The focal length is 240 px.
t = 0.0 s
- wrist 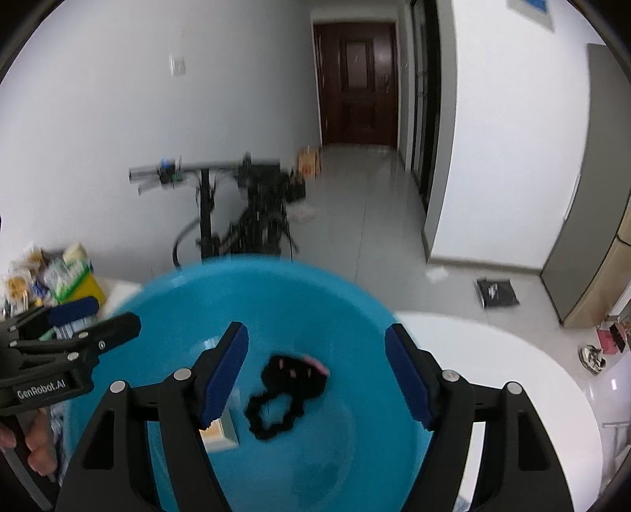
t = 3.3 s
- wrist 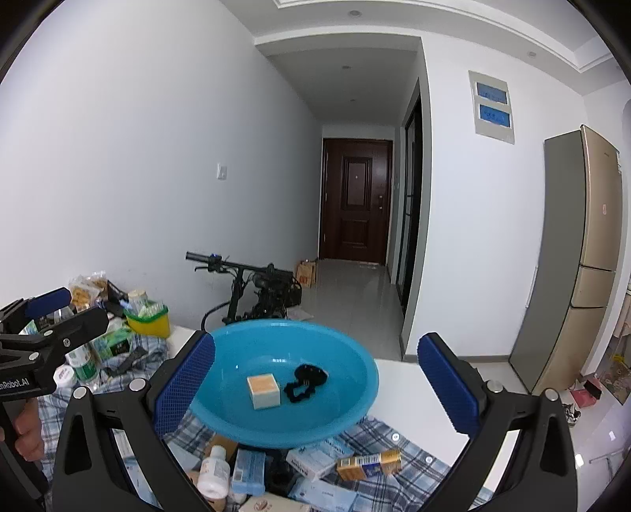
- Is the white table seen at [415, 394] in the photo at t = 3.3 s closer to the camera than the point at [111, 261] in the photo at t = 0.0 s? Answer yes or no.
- yes
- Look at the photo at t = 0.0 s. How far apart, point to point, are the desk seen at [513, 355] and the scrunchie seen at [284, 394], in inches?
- 12.1 inches
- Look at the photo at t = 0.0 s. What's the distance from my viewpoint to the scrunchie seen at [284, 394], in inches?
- 9.2 inches
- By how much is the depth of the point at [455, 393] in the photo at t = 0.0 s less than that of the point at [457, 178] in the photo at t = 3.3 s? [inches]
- 46.9 inches
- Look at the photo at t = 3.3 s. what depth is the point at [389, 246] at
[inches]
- 152.2 inches
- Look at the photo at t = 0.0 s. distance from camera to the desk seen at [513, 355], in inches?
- 9.2 inches
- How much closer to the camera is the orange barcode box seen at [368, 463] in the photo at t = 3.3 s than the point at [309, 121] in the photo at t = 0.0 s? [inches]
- 102.6 inches
